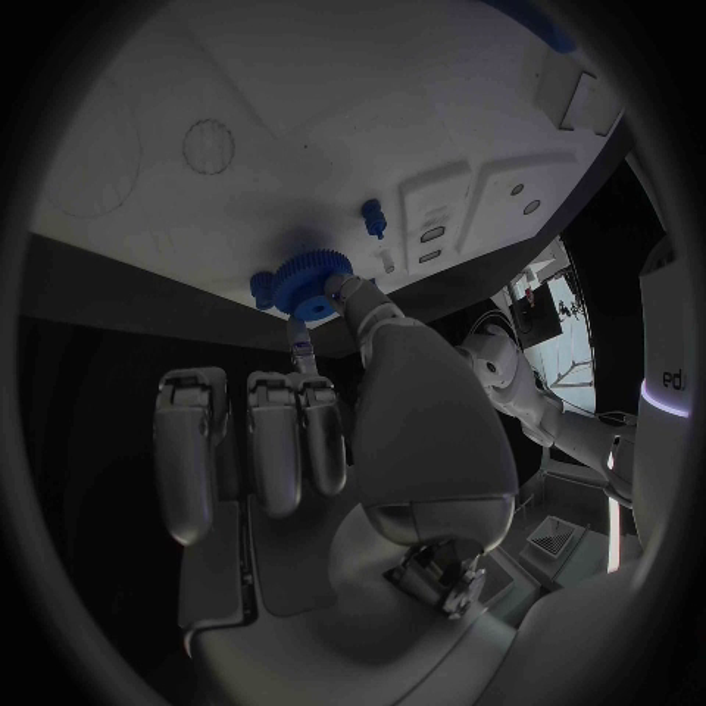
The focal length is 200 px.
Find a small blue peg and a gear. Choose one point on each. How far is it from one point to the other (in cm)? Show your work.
Small blue peg: at (375, 219), depth ≈ 11.6 cm
Gear: at (305, 278), depth ≈ 12.8 cm
Gap across the image ≈ 5.5 cm
Depth gap = 12.8 - 11.6 = 1.2 cm
Total distance = sqrt(gap across the image^2 + depth gap^2) = sqrt(5.5^2 + 1.2^2) = 5.6 cm
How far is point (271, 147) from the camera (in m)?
0.067
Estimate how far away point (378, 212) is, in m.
0.117
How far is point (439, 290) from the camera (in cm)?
34.0
